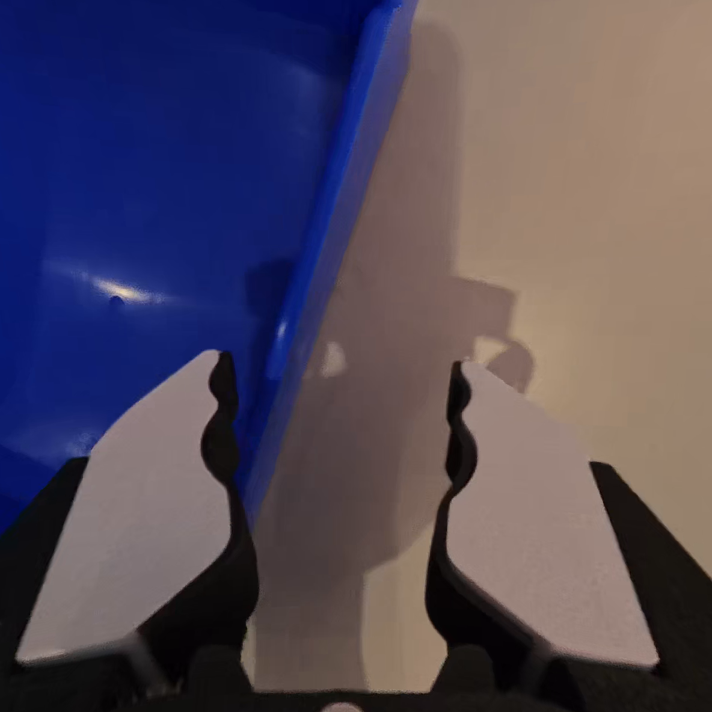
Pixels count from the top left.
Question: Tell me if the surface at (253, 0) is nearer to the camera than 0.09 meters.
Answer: No.

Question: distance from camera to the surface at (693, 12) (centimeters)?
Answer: It's roughly 17.3 centimeters from the lens.

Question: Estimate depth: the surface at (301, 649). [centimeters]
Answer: 25.2 centimeters or so.

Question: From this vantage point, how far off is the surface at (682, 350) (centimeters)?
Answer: Estimated at 19.2 centimeters.

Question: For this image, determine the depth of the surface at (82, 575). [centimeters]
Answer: Maybe 6.4 centimeters.

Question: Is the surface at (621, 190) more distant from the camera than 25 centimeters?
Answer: No.

